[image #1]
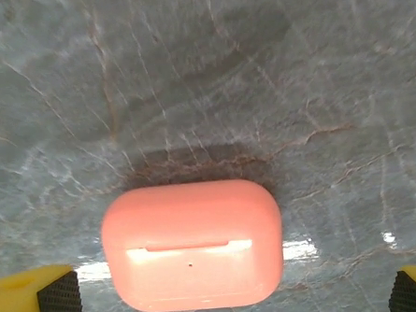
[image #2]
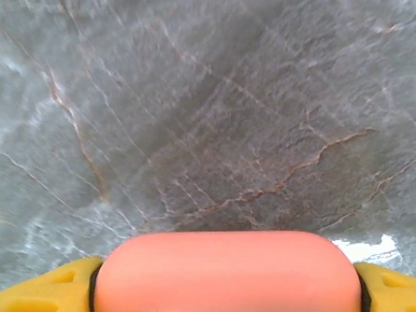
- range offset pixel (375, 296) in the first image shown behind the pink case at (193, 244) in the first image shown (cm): 2.4
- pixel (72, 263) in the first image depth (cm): 14.6
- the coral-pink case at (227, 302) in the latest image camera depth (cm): 6.9
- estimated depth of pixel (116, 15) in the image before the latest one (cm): 11.7
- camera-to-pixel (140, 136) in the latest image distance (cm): 10.9
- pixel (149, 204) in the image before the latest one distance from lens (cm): 11.9
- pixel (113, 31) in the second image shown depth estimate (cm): 10.1
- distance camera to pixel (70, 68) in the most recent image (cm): 10.7
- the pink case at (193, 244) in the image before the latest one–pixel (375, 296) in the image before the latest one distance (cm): 7.8
